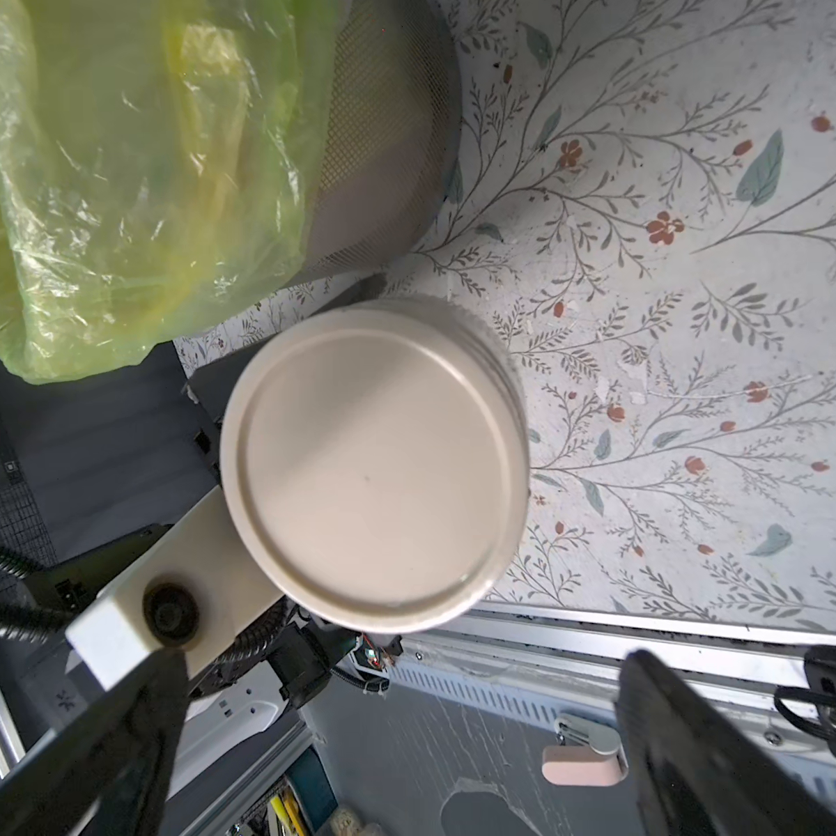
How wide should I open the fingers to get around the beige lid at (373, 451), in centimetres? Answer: 7.8 centimetres
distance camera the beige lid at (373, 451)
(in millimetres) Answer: 114 millimetres
